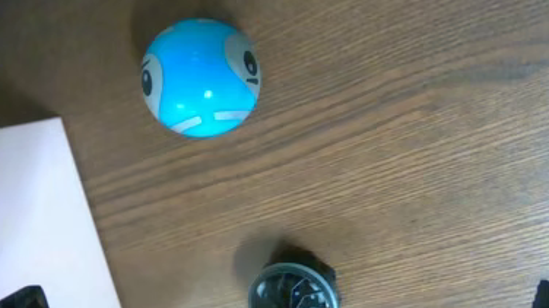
Prompt: how wide the blue ball located at column 200, row 69 is?
(A) 58 mm
(B) 112 mm
(C) 30 mm
Response: A

